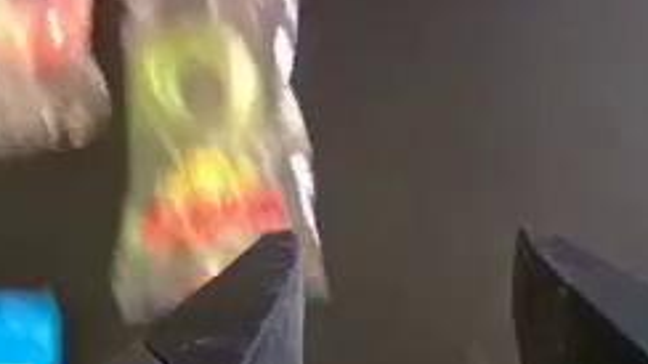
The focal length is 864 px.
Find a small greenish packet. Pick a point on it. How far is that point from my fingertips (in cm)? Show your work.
Where the fingertips would meet: at (423, 265), depth ≈ 10.9 cm
Small greenish packet: at (197, 117), depth ≈ 15.8 cm
Forward = object depth - fingertip depth = 15.8 - 10.9 = 4.9 cm
Right of the fingertips ≈ -3.7 cm
Down from the fingertips ≈ -1.9 cm
Distance = √(forward² + right² + down²) = √(4.9² + (-3.7)² + (-1.9)²) = 6.4 cm
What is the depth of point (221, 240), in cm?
14.8
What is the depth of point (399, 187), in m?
0.16
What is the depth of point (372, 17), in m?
0.17
